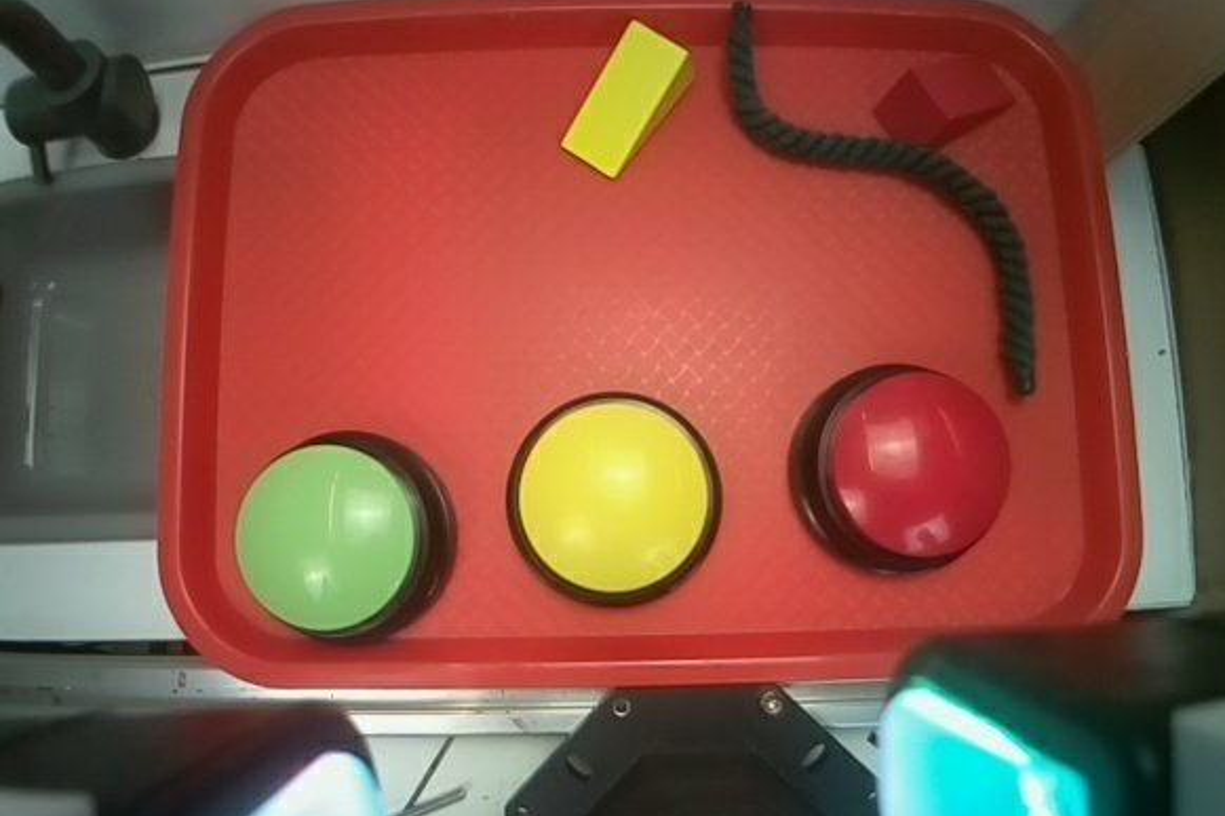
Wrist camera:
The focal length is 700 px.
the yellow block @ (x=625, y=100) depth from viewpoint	29.3 cm
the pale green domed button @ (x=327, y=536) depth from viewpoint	25.7 cm
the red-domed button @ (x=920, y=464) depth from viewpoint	26.3 cm
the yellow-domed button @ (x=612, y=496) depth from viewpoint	26.2 cm
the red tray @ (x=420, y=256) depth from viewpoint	30.1 cm
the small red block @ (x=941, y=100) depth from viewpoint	29.3 cm
